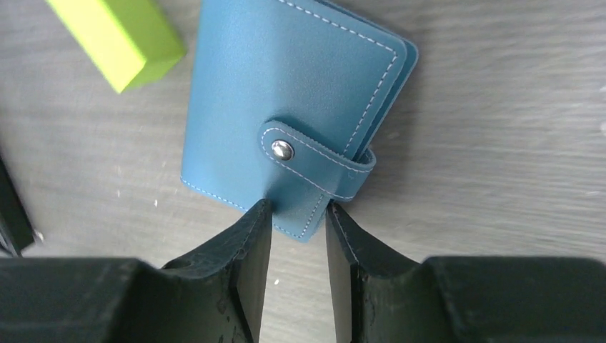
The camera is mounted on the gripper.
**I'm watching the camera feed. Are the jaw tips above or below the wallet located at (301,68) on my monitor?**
Below.

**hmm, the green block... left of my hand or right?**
Left.

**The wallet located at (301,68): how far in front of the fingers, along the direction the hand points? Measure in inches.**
0.6 inches.

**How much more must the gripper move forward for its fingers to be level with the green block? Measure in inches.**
1.5 inches.

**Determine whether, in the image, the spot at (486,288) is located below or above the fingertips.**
Below.

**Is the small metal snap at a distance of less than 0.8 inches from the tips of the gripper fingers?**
No.

